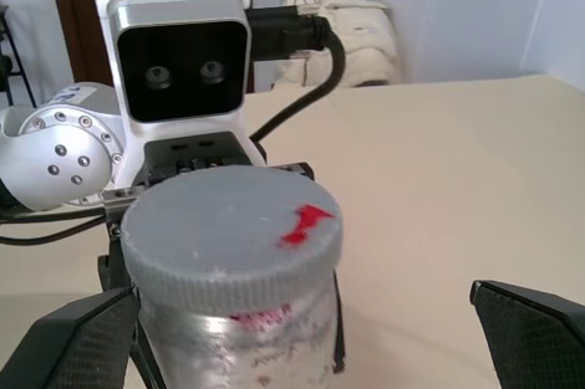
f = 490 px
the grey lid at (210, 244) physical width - 1.8 inches
